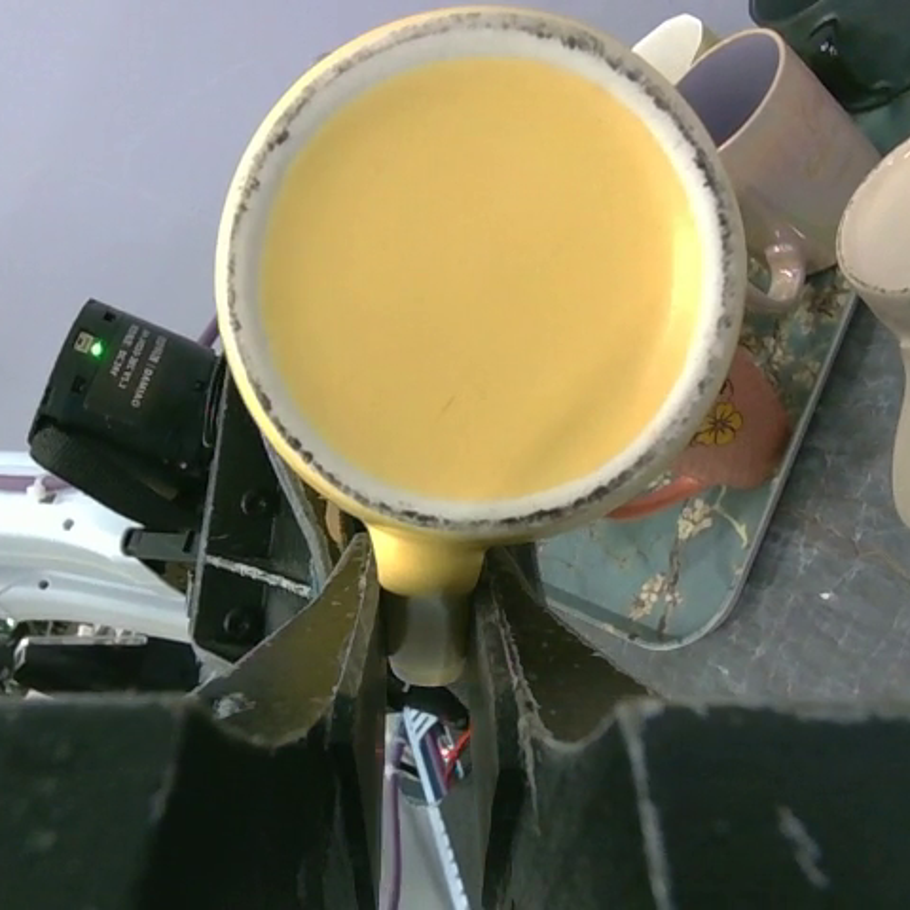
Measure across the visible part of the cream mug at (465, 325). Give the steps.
True size ~ 5.7 cm
Endpoints: (264, 437), (726, 180)
Size in pixels = sqrt((726 - 264)**2 + (437 - 180)**2) = 529 px
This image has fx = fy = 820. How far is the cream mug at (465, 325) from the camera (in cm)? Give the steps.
Distance = focal length * true size / size in pixels = 820 * 5.7 / 529 = 8.8 cm
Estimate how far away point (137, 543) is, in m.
0.352
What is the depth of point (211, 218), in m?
0.672
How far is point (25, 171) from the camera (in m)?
0.621
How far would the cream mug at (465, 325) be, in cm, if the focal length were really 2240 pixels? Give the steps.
Distance = focal length * true size / size in pixels = 2240 * 5.7 / 529 = 24.1 cm
